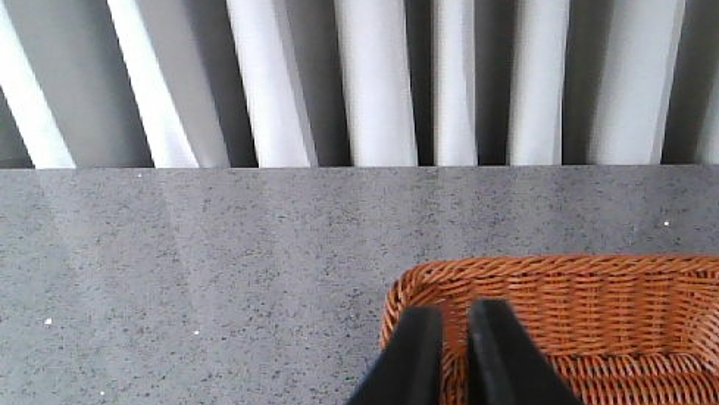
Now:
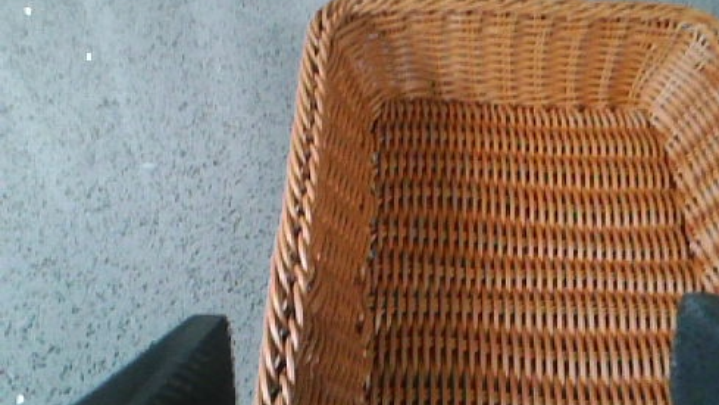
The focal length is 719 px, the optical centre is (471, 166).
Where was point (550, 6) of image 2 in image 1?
[597, 264]
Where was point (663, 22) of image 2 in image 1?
[702, 273]
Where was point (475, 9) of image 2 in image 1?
[530, 271]
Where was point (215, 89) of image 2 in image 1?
[303, 355]
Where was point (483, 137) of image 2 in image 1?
hidden
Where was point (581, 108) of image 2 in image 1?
[636, 355]
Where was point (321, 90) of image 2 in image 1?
hidden
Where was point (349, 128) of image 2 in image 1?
hidden
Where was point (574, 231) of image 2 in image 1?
out of view
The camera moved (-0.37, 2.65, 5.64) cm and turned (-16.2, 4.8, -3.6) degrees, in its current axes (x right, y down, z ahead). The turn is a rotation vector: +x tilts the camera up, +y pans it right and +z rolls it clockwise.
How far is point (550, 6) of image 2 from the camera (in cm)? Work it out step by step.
In image 1: (597, 264)
Lens distortion: small
With the camera's turn undone = (597, 264) rotated by (16.2, -4.8, 3.6) degrees = (535, 65)
Parallax in y = 65 - 6 = 59 px
Pixels from centre = 65 - 166 = -101 px
Depth = (focal length × move down - pixels from centre × move ahead) / parallax = (719 × 2.65 - (-101) × 5.64) / 59 = (1905.35 - (-569.64)) / 59 = 2474.99 / 59 = 41.9 cm
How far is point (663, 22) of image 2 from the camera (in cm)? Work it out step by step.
In image 1: (702, 273)
Lens distortion: small
With the camera's turn undone = (702, 273) rotated by (16.2, -4.8, 3.6) degrees = (635, 80)
Parallax in y = 80 - 22 = 58 px
Pixels from centre = 80 - 166 = -86 px
Depth = (focal length × move down - pixels from centre × move ahead) / parallax = (719 × 2.65 - (-86) × 5.64) / 58 = (1905.35 - (-485.04)) / 58 = 2390.39 / 58 = 41.2 cm
